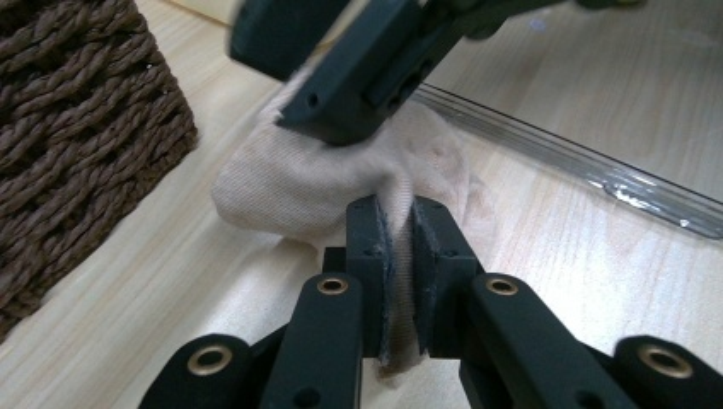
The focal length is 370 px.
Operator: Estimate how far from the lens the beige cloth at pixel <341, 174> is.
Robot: Roughly 8.7 centimetres
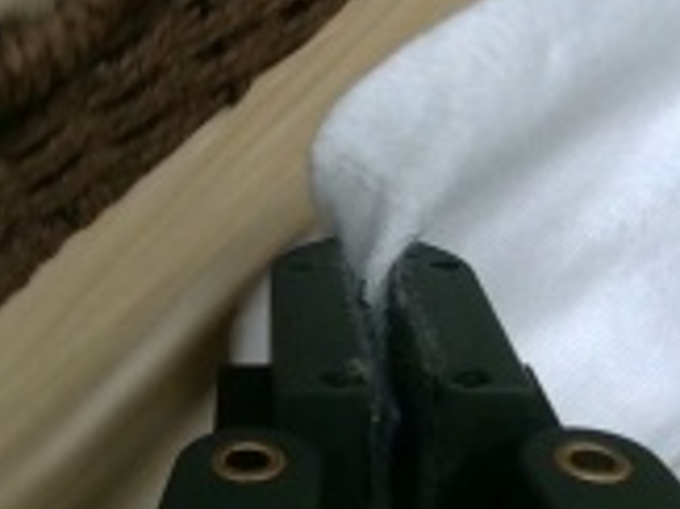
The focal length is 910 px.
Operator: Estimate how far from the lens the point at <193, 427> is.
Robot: Roughly 18.3 centimetres
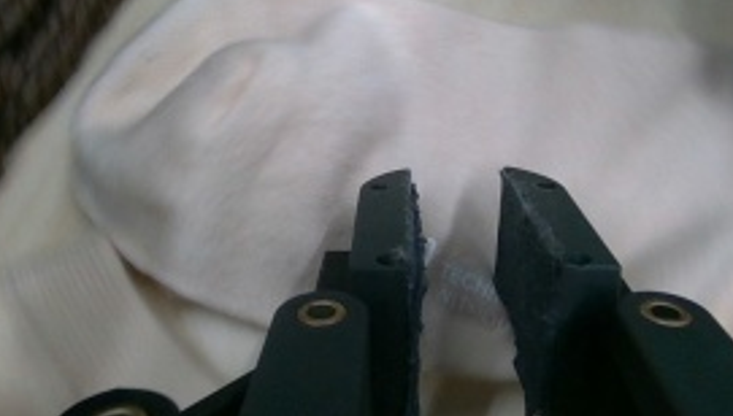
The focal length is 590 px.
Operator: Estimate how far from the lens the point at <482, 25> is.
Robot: Roughly 12.5 centimetres
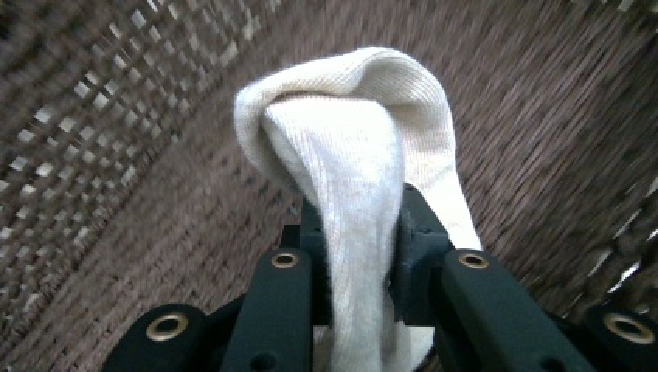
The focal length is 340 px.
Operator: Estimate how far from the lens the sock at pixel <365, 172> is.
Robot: Roughly 8.2 centimetres
